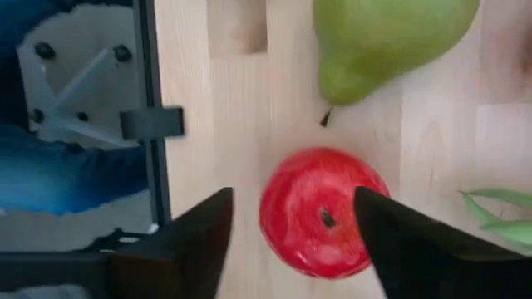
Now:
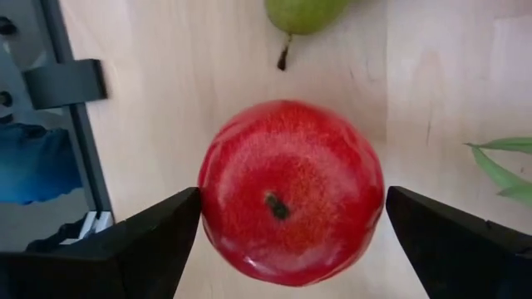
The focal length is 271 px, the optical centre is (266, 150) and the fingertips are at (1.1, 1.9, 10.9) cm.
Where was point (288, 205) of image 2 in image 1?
[335, 219]
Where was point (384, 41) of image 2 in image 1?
[400, 114]
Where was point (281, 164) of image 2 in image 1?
[332, 192]
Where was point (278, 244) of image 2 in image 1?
[325, 244]
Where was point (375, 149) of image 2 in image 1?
[389, 187]
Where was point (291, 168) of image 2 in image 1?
[339, 195]
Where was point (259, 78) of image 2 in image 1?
[305, 130]
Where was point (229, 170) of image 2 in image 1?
[297, 191]
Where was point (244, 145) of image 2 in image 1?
[308, 176]
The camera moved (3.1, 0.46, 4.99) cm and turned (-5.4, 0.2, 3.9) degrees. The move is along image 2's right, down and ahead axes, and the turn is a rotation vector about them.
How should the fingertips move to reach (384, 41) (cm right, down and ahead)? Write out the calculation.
Same point in image 1: (400, 114)
Lens distortion: small
Corrected for the turn = (400, 114) rotated by (5.4, -0.2, -3.9) degrees = (398, 78)
Shift in y = 78 - 41 = 37 px
Pixels from centre = 78 - 150 = -72 px
Depth = (focal length × move down - pixels from centre × move ahead) / shift = (271 × 0.46 - (-72) × 4.99) / 37 = (124.66 - (-359.28)) / 37 = 483.94 / 37 = 13.1 cm
Right of the camera = (x - centre x) × depth / focal length = (384 - 266) × 13.1 / 271 = 5.7 cm
Down from the camera = (y - centre y) × depth / focal length = (41 - 150) × 13.1 / 271 = -5.3 cm
From the fingertips = (right, down, depth) - fingertips = (5.7, -5.3, 13.1) - (1.1, 1.9, 10.9) = (4.6, -7.2, 2.2) cm
If I closed now, would that point be between the fingertips? no
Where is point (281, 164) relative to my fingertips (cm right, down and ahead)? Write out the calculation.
Same point in image 1: (332, 192)
Lens distortion: small
Corrected for the turn = (332, 192) rotated by (5.4, -0.2, -3.9) degrees = (332, 162)
Shift in x = 332 - 281 = 51 px
Pixels from centre = 332 - 266 = 66 px
Depth = (focal length × move right - pixels from centre × move ahead) / shift = (271 × 3.1 - 66 × 4.99) / 51 = (840.1 - 329.34) / 51 = 510.76 / 51 = 10.0 cm
Right of the camera = (x - centre x) × depth / focal length = (281 - 266) × 10.0 / 271 = 0.6 cm
Down from the camera = (y - centre y) × depth / focal length = (164 - 150) × 10.0 / 271 = 0.5 cm
From the fingertips = (right, down, depth) - fingertips = (0.6, 0.5, 10.0) - (1.1, 1.9, 10.9) = (-0.5, -1.4, -0.9) cm
If I closed now, would that point be between the fingertips? maybe
